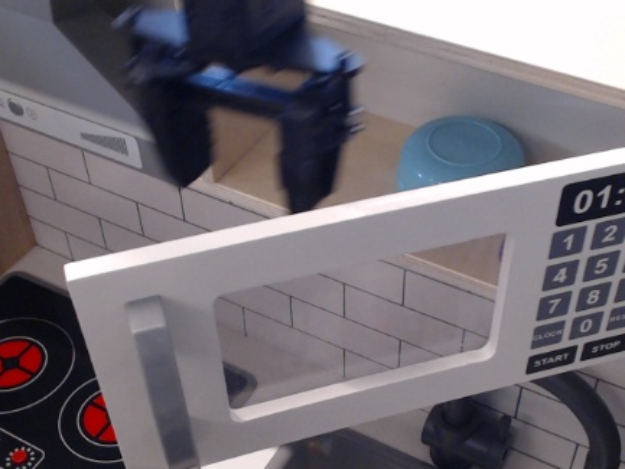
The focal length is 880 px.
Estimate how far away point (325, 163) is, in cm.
34.8
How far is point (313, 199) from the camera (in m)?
0.349
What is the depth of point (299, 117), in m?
0.310
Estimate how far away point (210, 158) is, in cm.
38.1
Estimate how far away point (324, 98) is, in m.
0.311
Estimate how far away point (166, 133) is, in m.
0.350
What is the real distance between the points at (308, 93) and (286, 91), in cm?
1.7
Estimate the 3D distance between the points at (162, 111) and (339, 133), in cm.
7.5
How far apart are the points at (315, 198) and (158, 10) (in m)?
0.095
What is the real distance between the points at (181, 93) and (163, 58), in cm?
1.5
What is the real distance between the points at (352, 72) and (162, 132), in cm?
9.0
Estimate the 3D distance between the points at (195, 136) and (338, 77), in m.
0.088
